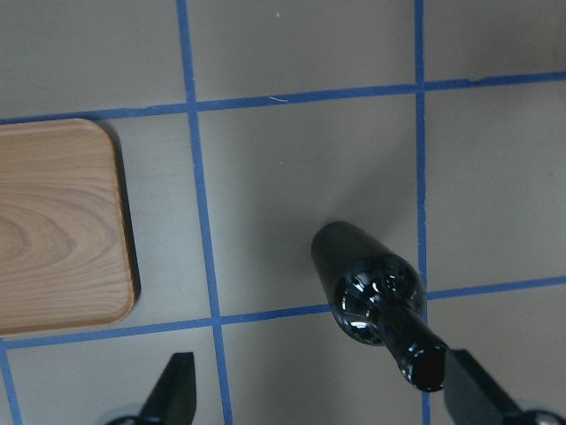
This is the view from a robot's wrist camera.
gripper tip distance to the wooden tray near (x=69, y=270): 38 centimeters
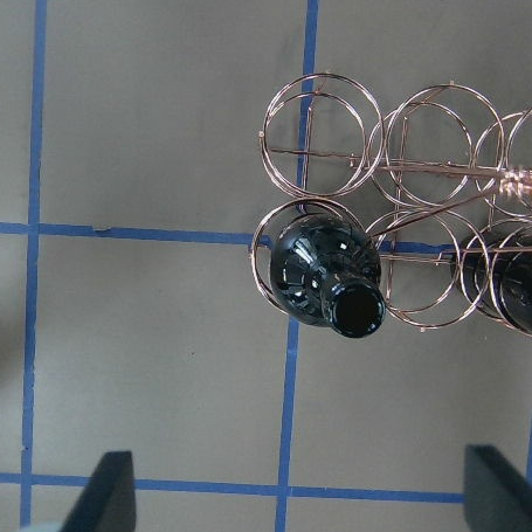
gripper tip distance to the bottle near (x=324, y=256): 18 centimeters
